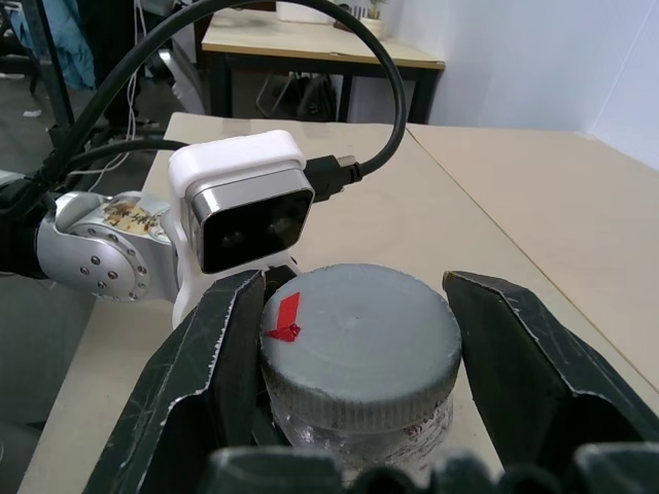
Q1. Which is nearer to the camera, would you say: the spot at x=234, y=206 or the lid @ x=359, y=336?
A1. The lid @ x=359, y=336.

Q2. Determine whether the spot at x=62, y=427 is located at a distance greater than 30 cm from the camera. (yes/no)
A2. No.

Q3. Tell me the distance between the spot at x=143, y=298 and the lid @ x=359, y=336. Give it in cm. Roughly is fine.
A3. 19 cm.

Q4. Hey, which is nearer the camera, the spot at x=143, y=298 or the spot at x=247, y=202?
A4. The spot at x=247, y=202.

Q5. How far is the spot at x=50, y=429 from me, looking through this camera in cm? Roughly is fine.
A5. 22 cm.

